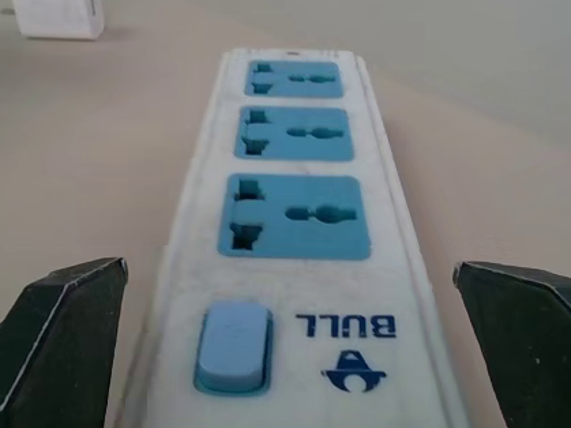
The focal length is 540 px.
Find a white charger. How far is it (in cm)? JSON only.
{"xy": [56, 0], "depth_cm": 29.4}
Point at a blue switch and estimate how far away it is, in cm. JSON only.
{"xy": [233, 346], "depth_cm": 8.5}
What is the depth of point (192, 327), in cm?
9.1
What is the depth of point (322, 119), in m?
0.16
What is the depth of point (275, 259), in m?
0.11
